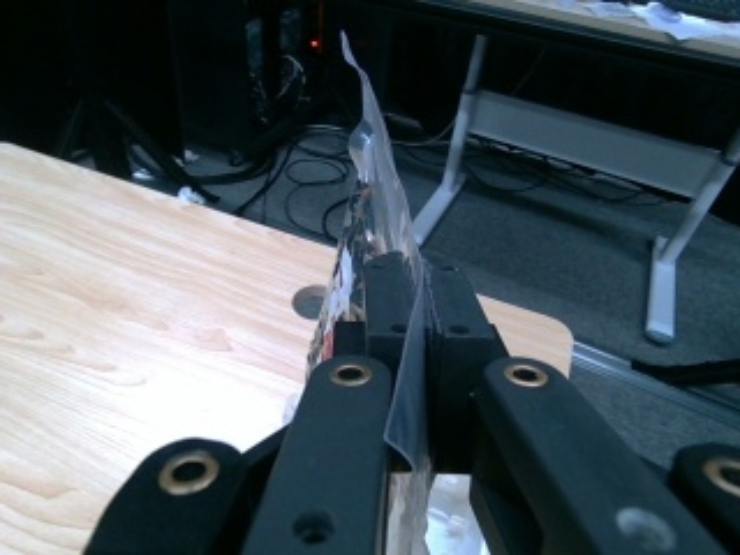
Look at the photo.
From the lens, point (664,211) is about 1.800 meters away.
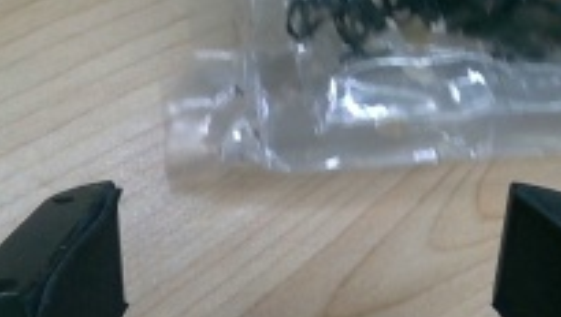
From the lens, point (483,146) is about 0.154 meters away.
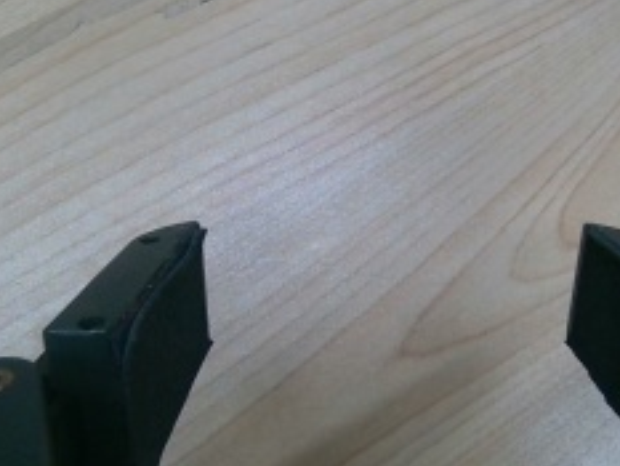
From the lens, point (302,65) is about 0.152 meters away.
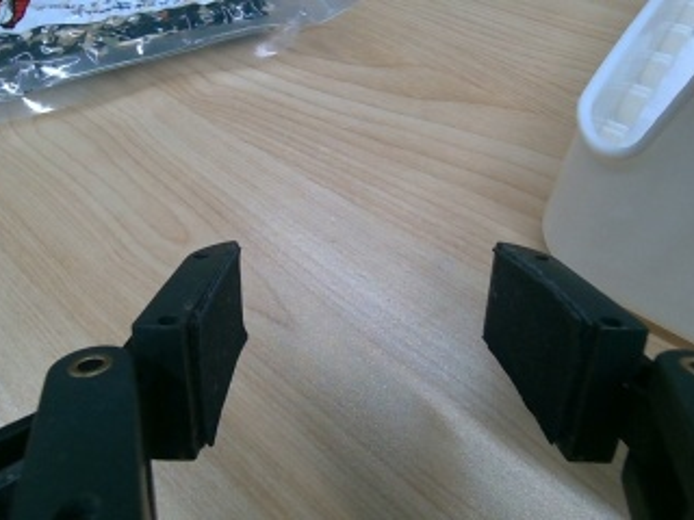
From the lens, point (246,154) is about 0.182 meters away.
